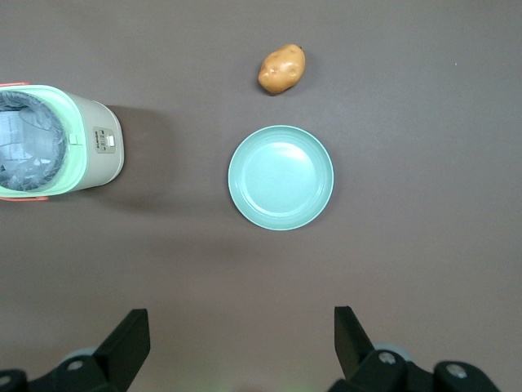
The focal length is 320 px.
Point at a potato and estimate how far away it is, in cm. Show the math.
Pixel: (281, 71)
Opposite edges: (259, 83), (304, 56)
Size in the image = sqrt((304 - 259)^2 + (83 - 56)^2) = 52 px
Real size: about 8.9 cm
Depth = focal length * real size / size in the image = 320 * 8.9 / 52 = 54.8 cm
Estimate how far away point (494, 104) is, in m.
0.581
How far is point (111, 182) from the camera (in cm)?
62.7
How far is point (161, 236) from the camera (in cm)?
63.7
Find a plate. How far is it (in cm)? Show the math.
Pixel: (281, 169)
Opposite edges: (228, 177), (333, 177)
Size in the image = 333 - 228 = 105 px
Real size: about 19.5 cm
Depth = focal length * real size / size in the image = 320 * 19.5 / 105 = 59.4 cm
